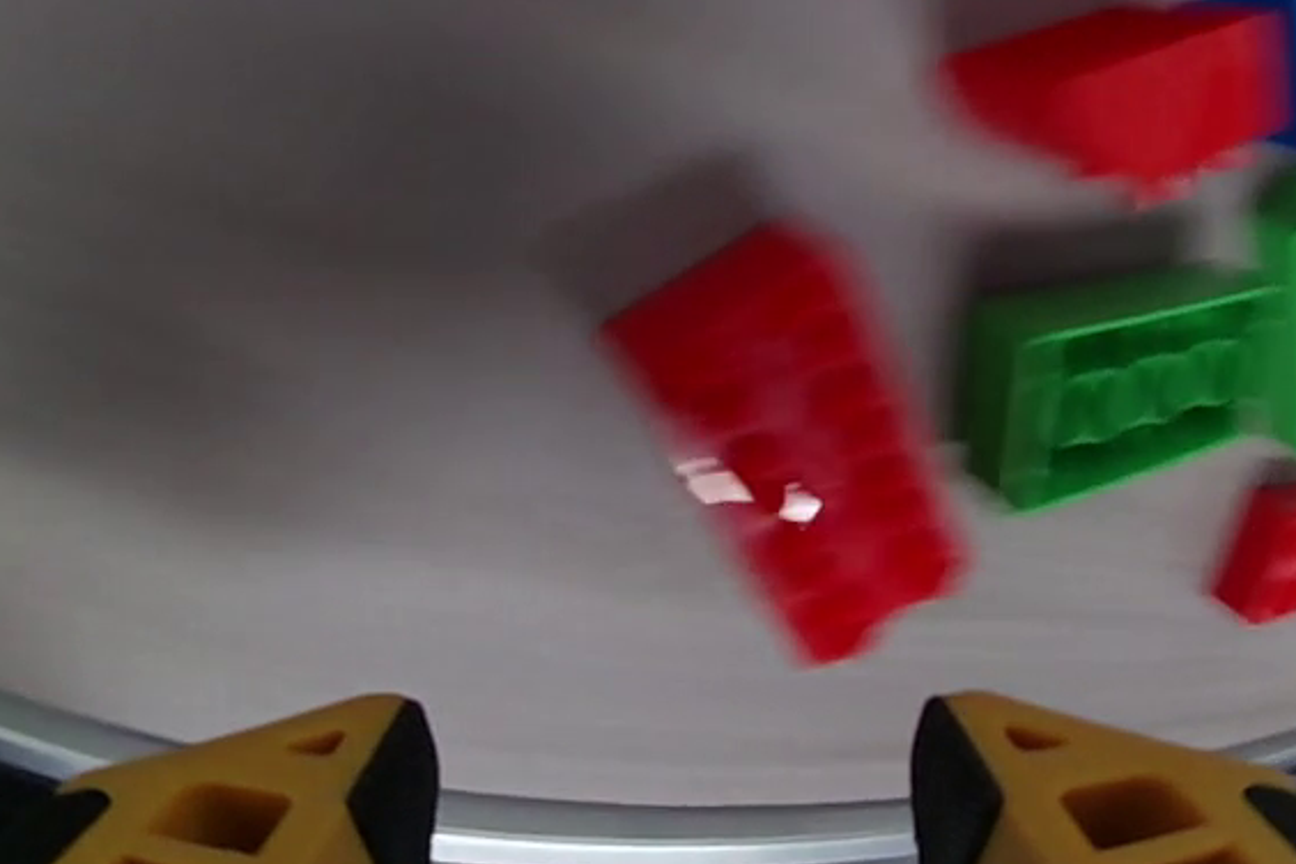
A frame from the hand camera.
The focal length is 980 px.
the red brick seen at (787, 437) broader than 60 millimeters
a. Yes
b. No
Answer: b
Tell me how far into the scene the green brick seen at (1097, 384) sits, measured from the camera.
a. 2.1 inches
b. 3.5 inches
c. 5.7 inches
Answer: c
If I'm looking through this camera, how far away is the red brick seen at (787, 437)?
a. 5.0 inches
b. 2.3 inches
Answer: a
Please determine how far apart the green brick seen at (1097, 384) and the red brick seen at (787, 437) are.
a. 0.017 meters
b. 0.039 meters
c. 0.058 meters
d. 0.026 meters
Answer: c
